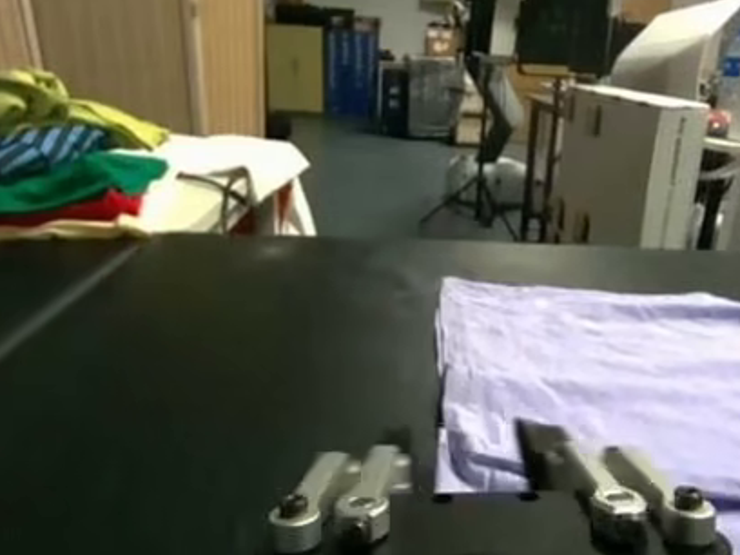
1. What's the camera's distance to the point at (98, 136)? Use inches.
about 27.7 inches
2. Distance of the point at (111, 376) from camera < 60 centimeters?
yes
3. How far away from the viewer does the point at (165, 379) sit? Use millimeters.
about 364 millimeters
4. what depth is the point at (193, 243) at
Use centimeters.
about 58.3 centimeters
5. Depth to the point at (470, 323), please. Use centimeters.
about 41.9 centimeters
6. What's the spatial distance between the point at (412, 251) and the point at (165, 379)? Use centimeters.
about 26.8 centimeters
